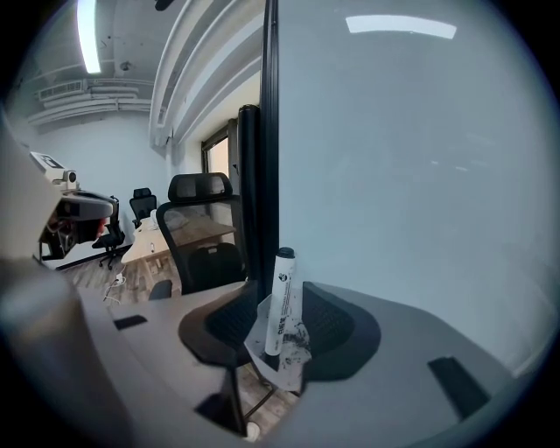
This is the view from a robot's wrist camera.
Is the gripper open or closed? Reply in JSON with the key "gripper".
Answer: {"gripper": "closed"}
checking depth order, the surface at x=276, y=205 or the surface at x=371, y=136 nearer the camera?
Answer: That would be the surface at x=371, y=136.
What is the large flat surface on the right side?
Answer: It looks like a whiteboard.
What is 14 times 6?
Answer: 14 times 6 is 84.
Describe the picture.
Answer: A gripper holds a white marker with a black cap in front of a whiteboard, with office chairs and a wooden table in the background.
